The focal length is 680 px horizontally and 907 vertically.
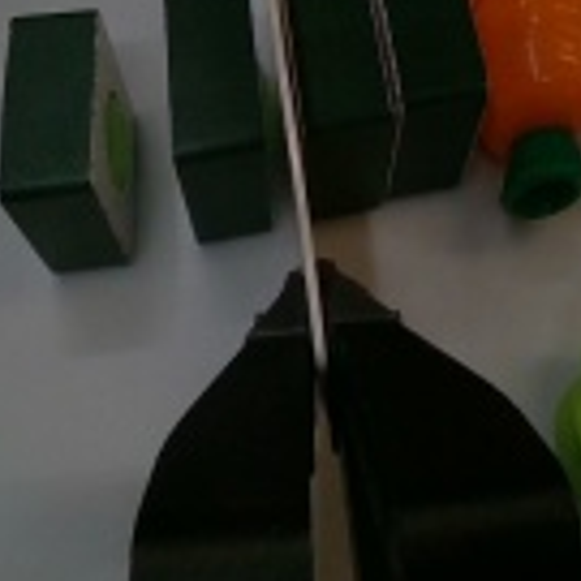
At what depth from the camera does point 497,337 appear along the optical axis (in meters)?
0.19

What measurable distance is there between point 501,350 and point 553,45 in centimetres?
6.5

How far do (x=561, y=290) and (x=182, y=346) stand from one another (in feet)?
0.36

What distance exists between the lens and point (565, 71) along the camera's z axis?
17.6cm

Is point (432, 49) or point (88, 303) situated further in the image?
point (88, 303)

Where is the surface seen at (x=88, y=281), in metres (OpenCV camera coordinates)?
(-0.059, -0.002, 0.198)

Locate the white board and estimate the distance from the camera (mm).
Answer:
(15, 531), 183 mm

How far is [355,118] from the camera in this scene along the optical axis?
0.521 ft

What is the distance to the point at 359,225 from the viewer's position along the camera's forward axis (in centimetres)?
19.8

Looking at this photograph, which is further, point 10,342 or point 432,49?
point 10,342

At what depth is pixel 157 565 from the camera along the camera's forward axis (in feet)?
0.24

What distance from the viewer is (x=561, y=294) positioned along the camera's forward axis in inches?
7.56

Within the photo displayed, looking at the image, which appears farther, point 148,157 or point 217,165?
point 148,157

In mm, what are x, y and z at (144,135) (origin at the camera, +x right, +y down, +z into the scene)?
(-46, -36, 210)

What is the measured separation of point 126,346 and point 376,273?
73 mm

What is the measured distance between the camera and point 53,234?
17.8cm

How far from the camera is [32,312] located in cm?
19.6

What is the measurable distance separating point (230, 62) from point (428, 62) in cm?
4.9

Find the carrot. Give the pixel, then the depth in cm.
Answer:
(531, 36), 17.9 cm
